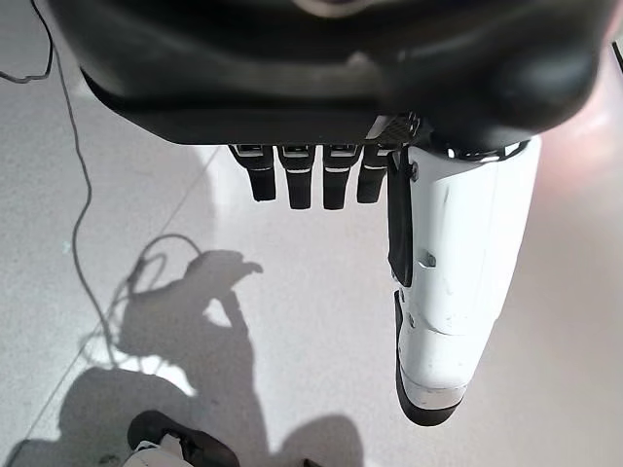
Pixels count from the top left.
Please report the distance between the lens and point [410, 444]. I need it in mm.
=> Depth: 526 mm.
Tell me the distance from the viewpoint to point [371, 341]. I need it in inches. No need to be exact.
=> About 22 in.
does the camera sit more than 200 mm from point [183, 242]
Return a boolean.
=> true
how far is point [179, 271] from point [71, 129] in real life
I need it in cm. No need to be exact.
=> Around 31 cm, point to point.
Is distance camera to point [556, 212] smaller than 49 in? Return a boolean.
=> true
